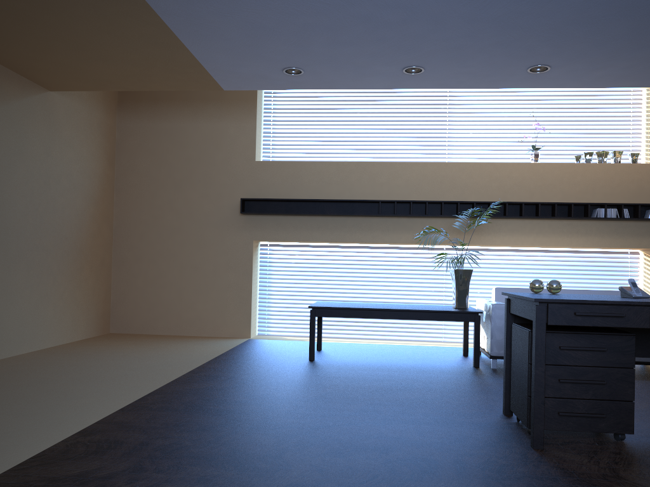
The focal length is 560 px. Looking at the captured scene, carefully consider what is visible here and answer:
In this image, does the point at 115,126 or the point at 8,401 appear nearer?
the point at 8,401

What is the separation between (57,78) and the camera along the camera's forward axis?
6.12 meters

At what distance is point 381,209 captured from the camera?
784 cm

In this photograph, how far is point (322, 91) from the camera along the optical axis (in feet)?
27.3

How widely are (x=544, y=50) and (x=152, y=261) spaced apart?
228 inches

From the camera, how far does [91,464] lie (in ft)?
9.48

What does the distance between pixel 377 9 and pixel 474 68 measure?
161cm

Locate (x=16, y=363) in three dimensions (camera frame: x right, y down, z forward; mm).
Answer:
(-3096, 1053, 5653)

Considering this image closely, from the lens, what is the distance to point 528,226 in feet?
25.2

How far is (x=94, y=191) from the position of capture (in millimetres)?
7690

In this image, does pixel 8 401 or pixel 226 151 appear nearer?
pixel 8 401

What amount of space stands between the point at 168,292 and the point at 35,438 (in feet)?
16.2

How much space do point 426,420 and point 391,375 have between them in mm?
1599

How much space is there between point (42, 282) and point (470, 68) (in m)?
5.27

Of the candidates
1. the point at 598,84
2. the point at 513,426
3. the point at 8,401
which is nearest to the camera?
the point at 513,426

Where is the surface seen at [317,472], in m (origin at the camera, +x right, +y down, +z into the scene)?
(-0.04, 1.09, 2.86)

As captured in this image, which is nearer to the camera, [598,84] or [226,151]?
[598,84]

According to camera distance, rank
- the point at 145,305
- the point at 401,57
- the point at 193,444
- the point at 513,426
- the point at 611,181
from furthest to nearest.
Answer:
the point at 145,305 → the point at 611,181 → the point at 401,57 → the point at 513,426 → the point at 193,444

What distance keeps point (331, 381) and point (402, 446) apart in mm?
1864

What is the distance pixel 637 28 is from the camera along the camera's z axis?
14.9 ft

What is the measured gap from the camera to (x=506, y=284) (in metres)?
8.03

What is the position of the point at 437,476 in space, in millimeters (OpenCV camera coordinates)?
(566, 1103, 2841)

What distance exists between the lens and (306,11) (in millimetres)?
4361
